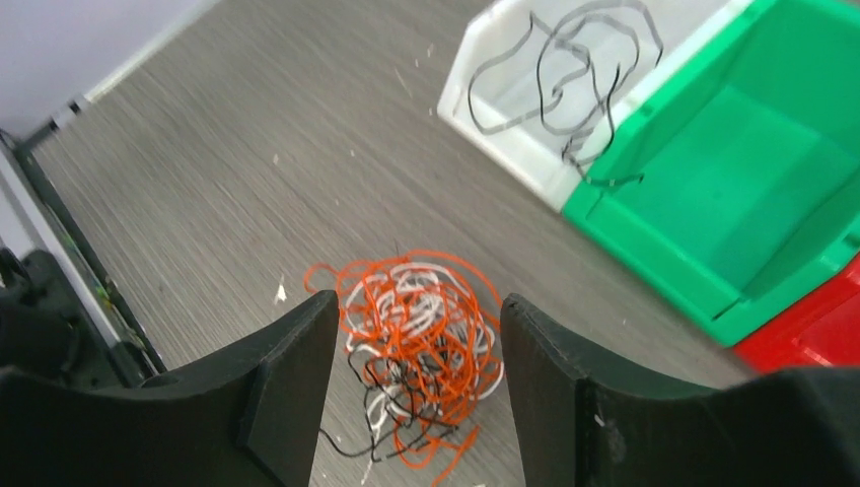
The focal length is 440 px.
[request] Measuring x from the photo's centre, increasing to the right, is the red rectangular plastic bin seen at column 810, row 337's horizontal error positive or negative?
a) negative
b) positive
[reply] b
[request] Which side of the image centre has room free of the red rectangular plastic bin seen at column 810, row 337, left or right?
a) right
b) left
[reply] b
